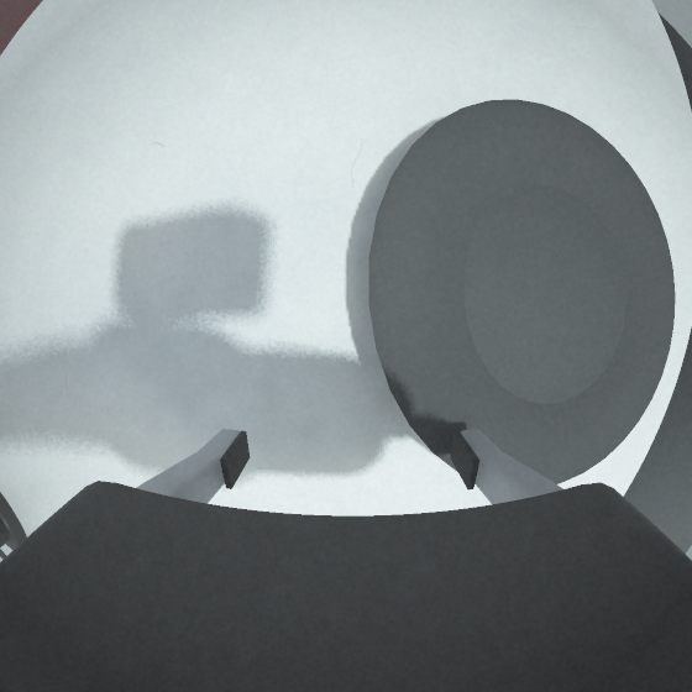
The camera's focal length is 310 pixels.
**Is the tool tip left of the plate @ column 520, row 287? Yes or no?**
yes

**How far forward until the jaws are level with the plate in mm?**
18 mm

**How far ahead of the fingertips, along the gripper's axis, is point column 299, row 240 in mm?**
22 mm

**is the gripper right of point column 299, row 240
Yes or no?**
yes

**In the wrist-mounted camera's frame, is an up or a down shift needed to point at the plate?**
up

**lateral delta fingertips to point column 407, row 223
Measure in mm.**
right 20 mm

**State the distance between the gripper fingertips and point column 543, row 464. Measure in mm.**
95 mm

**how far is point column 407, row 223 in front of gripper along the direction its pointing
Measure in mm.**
8 mm

